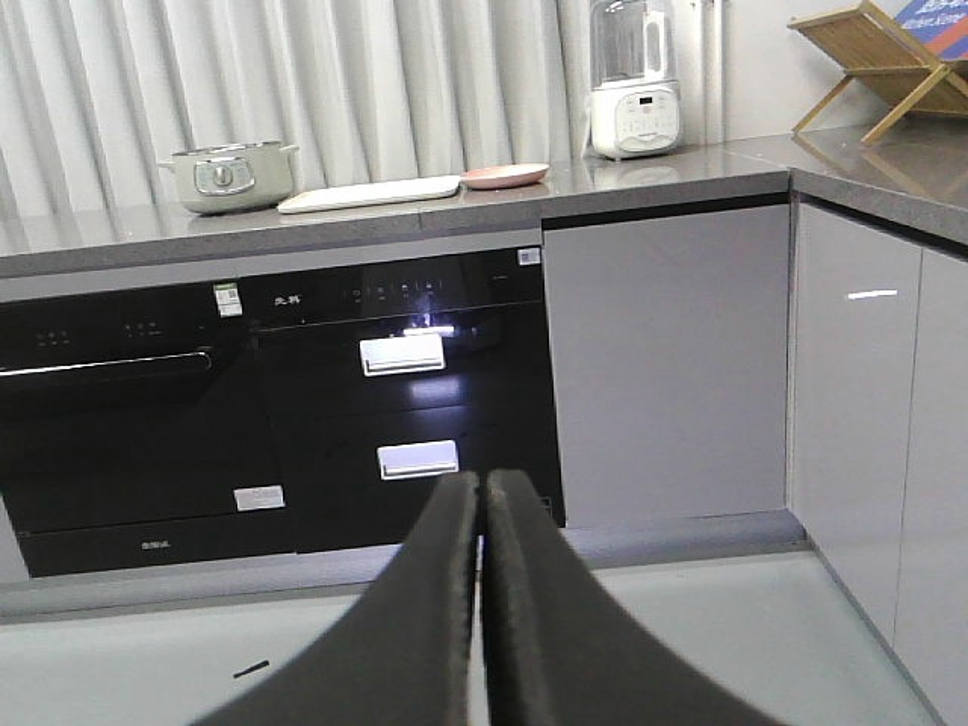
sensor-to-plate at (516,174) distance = 1.5 m
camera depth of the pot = 1.6 m
